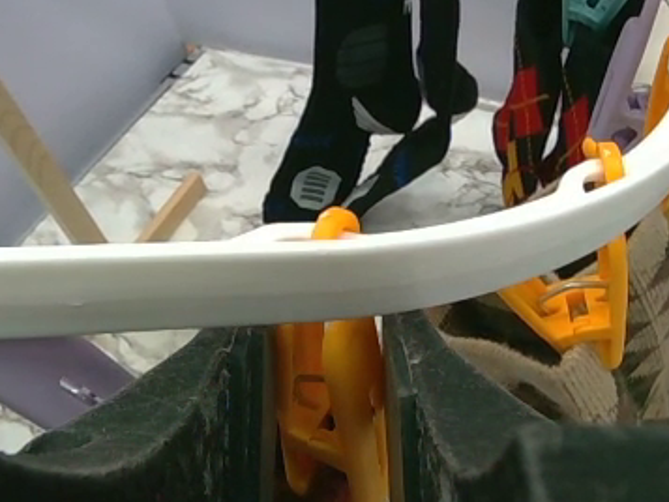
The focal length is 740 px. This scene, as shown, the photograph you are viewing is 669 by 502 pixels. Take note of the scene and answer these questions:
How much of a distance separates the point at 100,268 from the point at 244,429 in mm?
30

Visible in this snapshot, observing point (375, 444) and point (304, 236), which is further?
point (375, 444)

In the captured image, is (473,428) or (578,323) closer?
(473,428)

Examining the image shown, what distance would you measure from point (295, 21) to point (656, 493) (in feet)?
2.772

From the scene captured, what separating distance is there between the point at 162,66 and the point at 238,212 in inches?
12.54

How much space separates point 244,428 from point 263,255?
0.024m

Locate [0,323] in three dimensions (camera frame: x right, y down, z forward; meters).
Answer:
(-0.044, 0.009, 0.099)

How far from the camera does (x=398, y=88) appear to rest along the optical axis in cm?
52.0

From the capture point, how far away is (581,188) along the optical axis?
0.126 metres

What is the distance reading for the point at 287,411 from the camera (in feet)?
0.456

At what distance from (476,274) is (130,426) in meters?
0.059

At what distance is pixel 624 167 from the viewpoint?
0.132m

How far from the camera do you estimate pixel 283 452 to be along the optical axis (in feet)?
0.475

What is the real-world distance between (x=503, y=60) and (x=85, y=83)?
0.475 m

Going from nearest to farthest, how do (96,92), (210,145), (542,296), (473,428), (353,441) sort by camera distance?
1. (473,428)
2. (353,441)
3. (542,296)
4. (210,145)
5. (96,92)

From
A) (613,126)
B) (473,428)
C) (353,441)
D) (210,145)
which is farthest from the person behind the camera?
(210,145)

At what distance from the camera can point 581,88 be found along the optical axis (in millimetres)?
311

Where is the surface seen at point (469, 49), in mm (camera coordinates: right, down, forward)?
(136, -203, 727)

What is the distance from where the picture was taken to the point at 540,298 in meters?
0.177

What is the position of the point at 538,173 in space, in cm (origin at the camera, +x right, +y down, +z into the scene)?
(10.8, -4.1, 38.2)

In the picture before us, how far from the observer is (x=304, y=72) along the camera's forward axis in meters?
0.853

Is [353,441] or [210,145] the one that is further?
[210,145]

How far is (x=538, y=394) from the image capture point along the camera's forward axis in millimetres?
179
